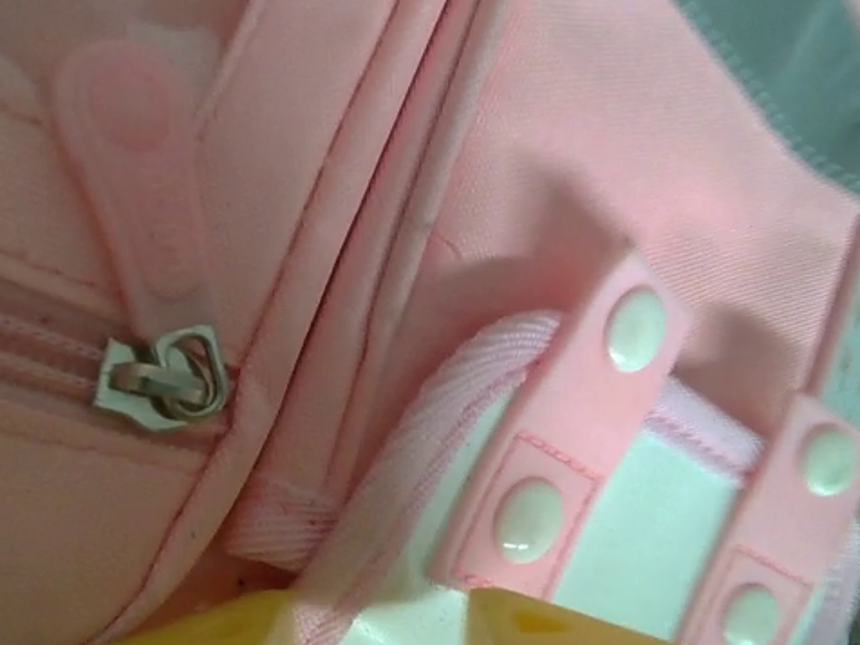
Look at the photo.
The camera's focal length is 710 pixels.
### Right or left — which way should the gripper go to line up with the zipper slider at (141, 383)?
Left.

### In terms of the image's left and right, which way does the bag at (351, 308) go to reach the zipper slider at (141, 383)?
Left.

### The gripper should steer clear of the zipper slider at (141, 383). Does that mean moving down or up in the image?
Down.

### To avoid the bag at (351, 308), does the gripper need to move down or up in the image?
Down.

